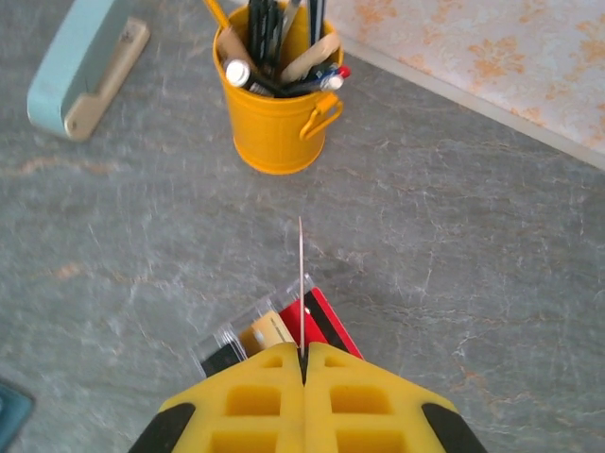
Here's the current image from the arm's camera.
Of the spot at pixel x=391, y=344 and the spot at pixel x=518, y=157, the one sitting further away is the spot at pixel x=518, y=157.
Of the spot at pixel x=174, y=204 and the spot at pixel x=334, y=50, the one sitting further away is the spot at pixel x=174, y=204.
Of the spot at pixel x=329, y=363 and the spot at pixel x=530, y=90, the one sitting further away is the spot at pixel x=530, y=90.
